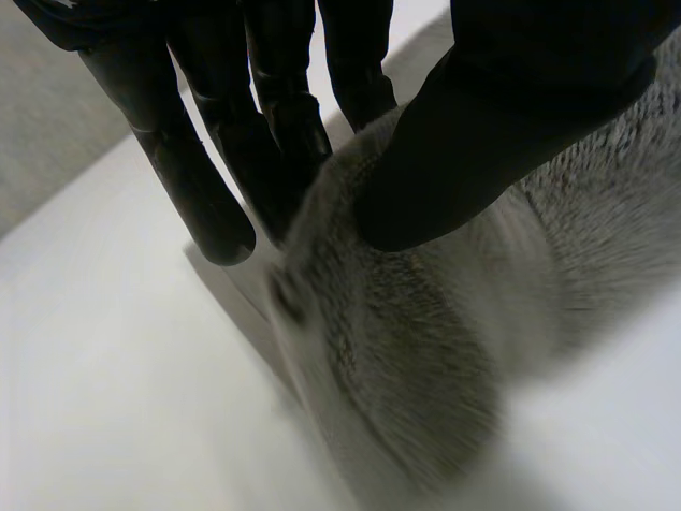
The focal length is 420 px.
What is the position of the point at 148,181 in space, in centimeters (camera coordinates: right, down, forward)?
(-20.7, -7.9, 45.4)

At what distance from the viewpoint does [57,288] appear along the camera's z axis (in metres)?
0.413

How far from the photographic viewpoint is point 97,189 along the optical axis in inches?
19.08

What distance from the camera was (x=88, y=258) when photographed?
0.418m

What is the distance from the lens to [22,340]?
389 millimetres

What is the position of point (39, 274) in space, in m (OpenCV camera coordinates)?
(-0.316, 0.020, 0.438)

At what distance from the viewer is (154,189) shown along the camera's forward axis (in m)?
0.442

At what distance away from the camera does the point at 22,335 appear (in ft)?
1.290

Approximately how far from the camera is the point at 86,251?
16.80 inches

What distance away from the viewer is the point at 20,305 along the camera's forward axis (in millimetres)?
419

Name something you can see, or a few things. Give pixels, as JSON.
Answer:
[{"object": "cloth", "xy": [426, 352]}]
